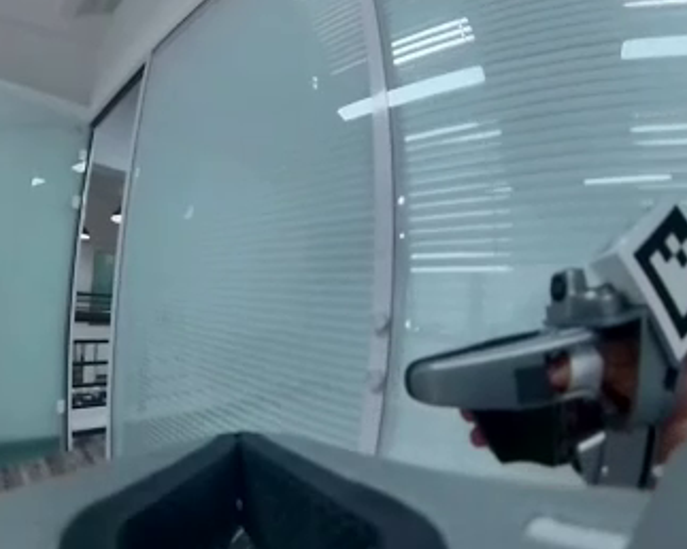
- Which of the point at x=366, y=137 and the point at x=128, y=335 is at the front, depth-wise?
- the point at x=366, y=137
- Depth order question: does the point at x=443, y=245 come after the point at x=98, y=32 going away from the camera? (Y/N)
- N
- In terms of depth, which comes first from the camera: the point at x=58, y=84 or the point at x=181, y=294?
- the point at x=181, y=294
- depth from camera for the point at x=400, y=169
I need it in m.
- 0.59 meters
